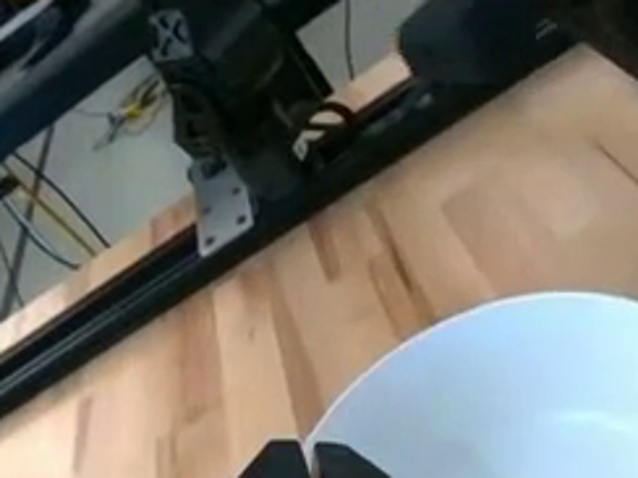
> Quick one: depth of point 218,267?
661 mm.
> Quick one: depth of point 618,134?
533 mm.
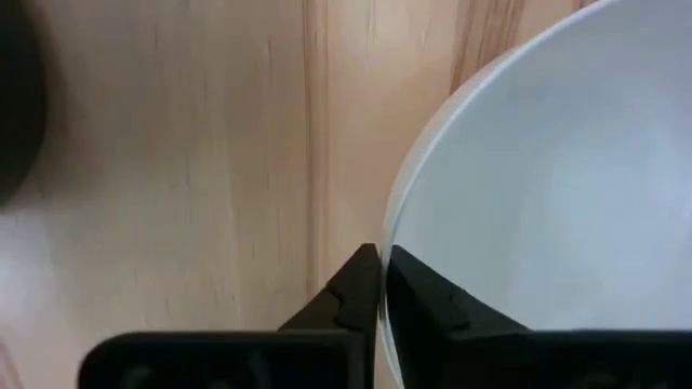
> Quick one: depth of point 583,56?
109 mm.
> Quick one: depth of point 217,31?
135 mm.
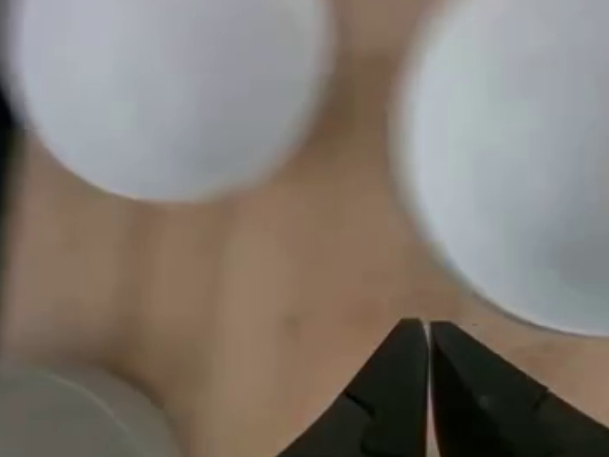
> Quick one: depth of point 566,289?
204 mm.
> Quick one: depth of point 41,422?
350 mm.
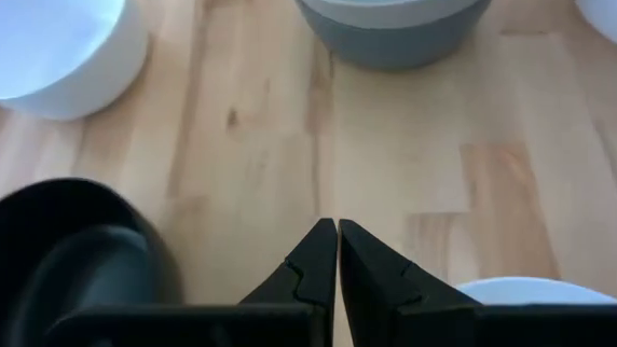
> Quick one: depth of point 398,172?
251 mm.
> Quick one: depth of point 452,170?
245 mm.
